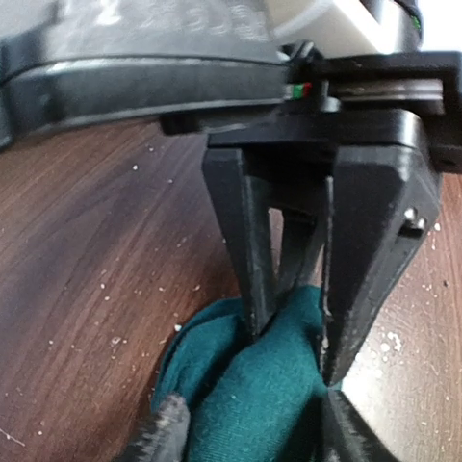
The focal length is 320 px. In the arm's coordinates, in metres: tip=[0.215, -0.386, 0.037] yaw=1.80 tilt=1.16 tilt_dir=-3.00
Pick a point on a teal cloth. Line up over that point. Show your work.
Teal cloth: at (253, 397)
Going straight down, the gripper lands at: (255, 405)
Offset right in the image: about -0.002 m
Offset up in the image: about 0.000 m
Image right, in the arm's axes = (cos(yaw), sin(yaw)) = (cos(1.80), sin(1.80)) = (-0.227, 0.974)
Image up, in the arm's axes = (-sin(yaw), cos(yaw)) = (-0.974, -0.227)
Move = offset right * image right + offset up * image up = -0.002 * (-0.227, 0.974) + 0.000 * (-0.974, -0.227) = (0.000, -0.002) m
New position = tip + move = (0.215, -0.386) + (0.000, -0.002) = (0.215, -0.388) m
Distance to move = sqrt(0.000^2 + (-0.002)^2) = 0.002 m
Already lined up (within 0.02 m)? 0.002 < 0.02, so yes
